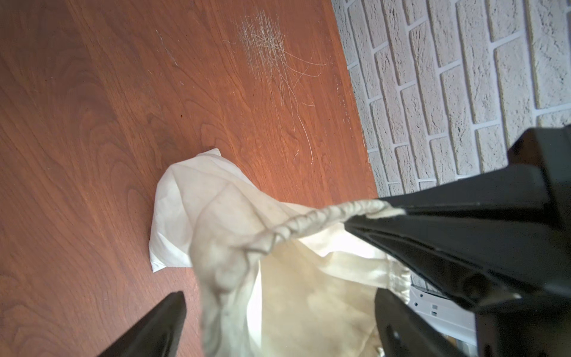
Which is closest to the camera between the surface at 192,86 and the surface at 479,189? surface at 479,189
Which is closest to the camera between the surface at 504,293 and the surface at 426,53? surface at 504,293
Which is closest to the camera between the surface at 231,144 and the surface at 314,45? surface at 231,144
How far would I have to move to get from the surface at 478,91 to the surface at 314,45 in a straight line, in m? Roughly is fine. 0.39
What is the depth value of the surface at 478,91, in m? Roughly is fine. 0.45
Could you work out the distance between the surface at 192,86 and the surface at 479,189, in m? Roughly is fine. 0.37
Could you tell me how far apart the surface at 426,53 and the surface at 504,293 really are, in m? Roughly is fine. 0.59
